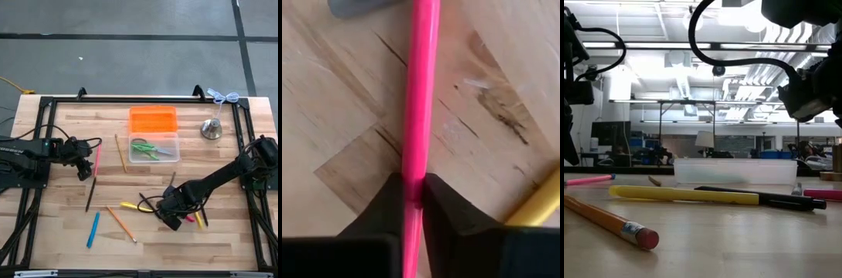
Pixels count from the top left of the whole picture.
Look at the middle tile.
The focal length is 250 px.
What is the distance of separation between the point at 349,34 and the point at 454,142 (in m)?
0.057

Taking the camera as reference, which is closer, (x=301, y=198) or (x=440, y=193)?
(x=440, y=193)

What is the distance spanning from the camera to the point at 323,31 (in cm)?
8.4

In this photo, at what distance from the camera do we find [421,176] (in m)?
0.099

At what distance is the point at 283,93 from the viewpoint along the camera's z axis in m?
0.091

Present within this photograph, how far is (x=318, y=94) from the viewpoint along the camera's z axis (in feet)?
0.302

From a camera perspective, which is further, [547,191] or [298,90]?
[547,191]

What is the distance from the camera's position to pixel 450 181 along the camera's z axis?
11.0 centimetres

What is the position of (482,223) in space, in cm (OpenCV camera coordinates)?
(1.5, 2.1, 6.4)

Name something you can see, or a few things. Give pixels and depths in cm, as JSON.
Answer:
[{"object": "wooden table", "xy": [290, 131], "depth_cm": 9.6}, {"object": "yellow pen", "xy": [548, 193], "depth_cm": 11.1}]

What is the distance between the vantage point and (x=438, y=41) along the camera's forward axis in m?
0.089

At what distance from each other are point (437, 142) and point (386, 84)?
0.101ft

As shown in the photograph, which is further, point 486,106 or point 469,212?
point 486,106

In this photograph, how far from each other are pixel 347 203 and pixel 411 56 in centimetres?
7.0

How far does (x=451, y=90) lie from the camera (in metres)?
0.096

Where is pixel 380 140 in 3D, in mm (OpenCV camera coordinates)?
(-17, 1, 101)

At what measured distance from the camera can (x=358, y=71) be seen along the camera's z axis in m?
0.090
